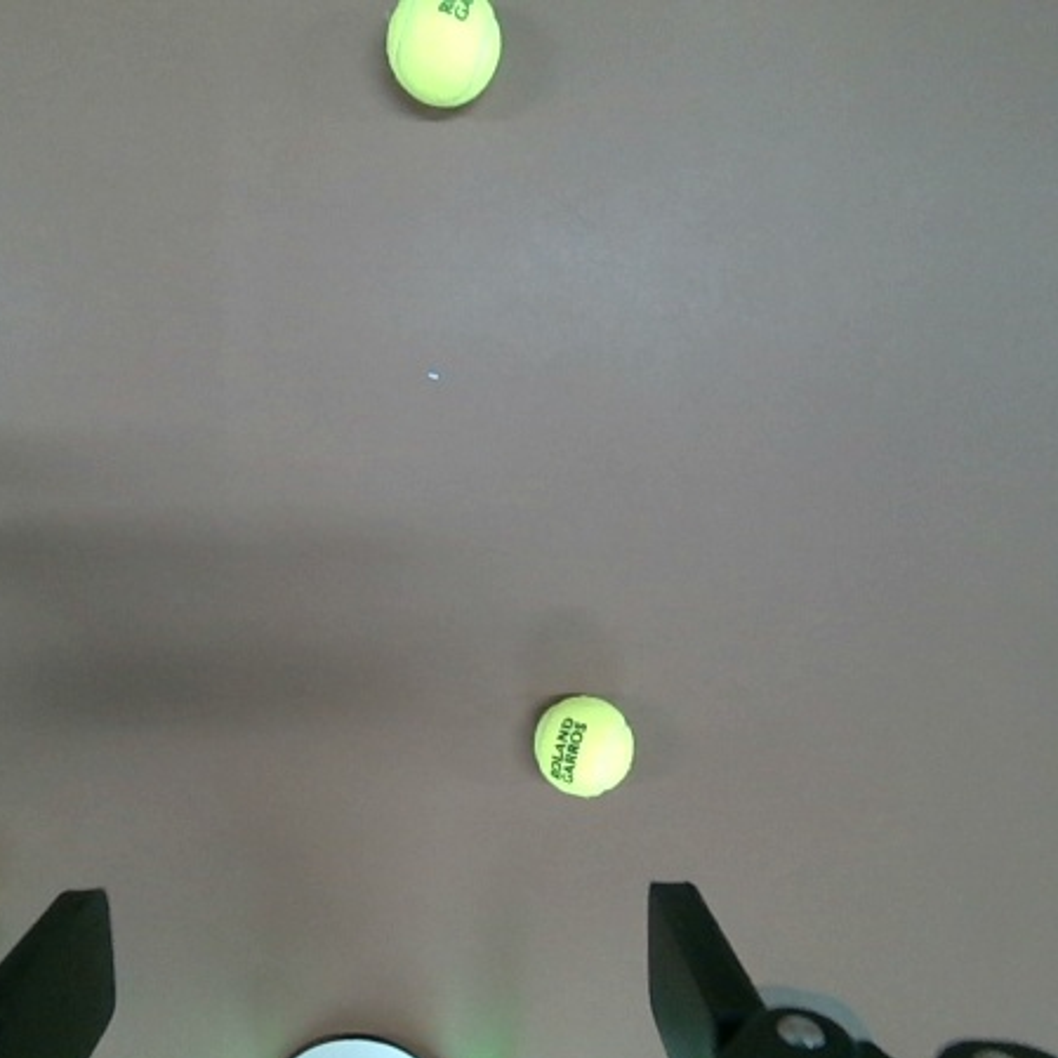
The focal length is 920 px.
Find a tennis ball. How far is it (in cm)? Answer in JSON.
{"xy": [444, 41], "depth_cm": 52.8}
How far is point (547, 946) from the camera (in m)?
0.709
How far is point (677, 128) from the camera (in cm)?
58.9
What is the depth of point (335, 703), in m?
0.668
